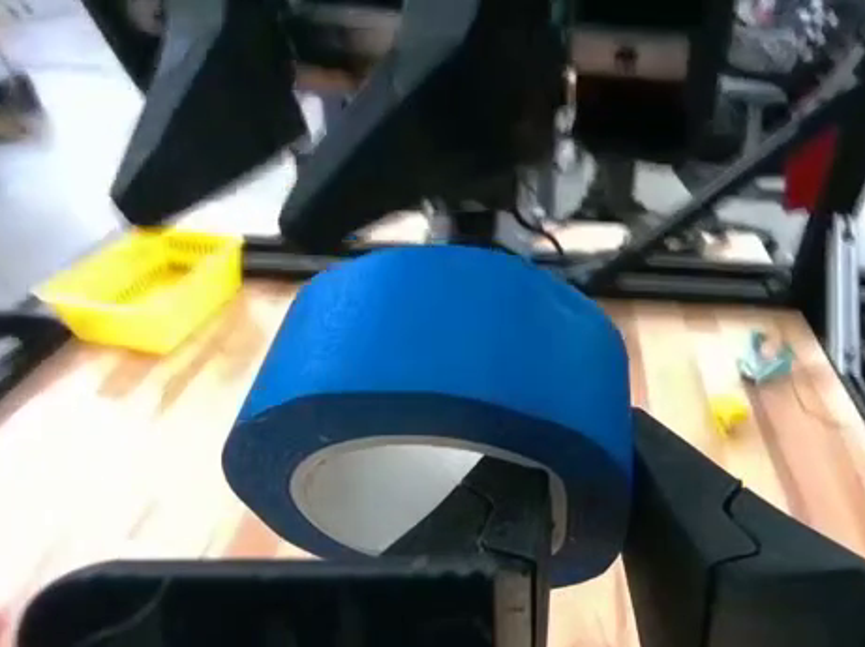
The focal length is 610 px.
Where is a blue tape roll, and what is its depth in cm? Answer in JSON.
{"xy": [443, 349], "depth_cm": 7.1}
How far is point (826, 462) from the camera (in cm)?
48.6
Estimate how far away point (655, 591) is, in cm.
8.0
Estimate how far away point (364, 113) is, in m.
0.124
